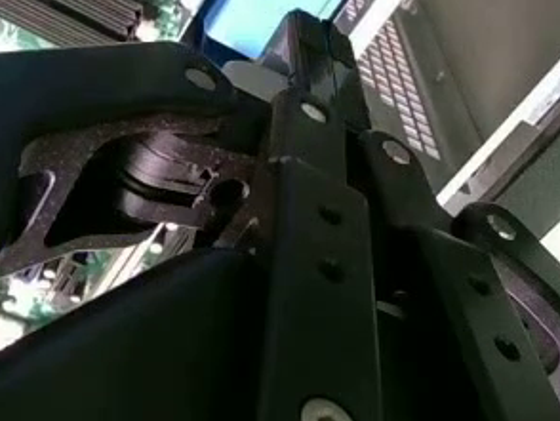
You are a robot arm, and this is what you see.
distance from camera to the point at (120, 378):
7.0 cm
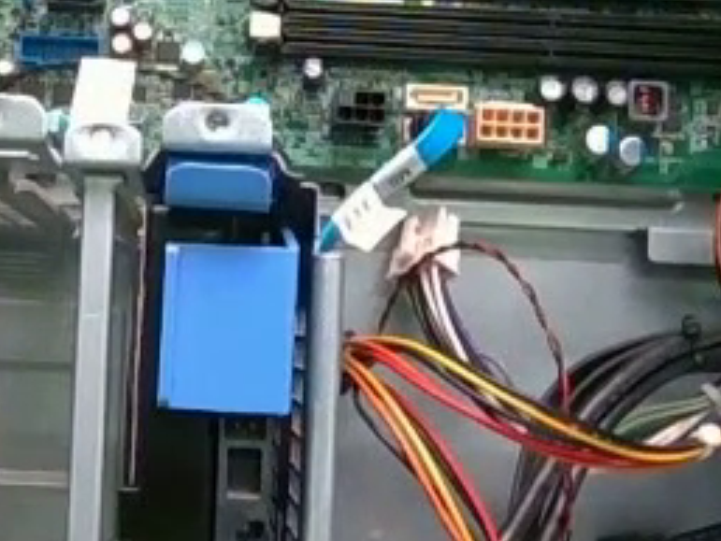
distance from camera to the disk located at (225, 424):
17.6 cm
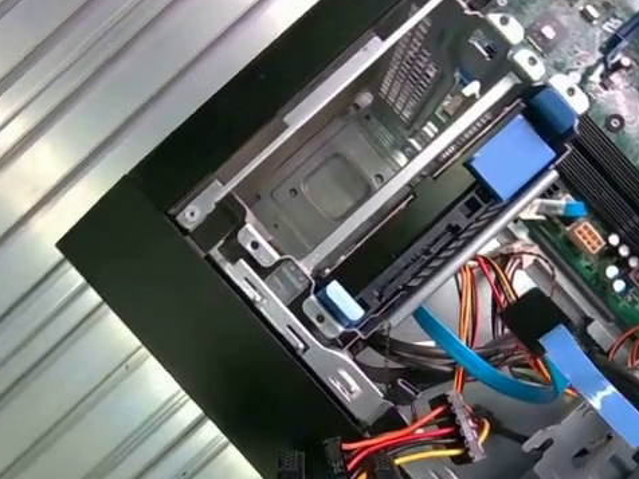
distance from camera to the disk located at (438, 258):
20.4 cm
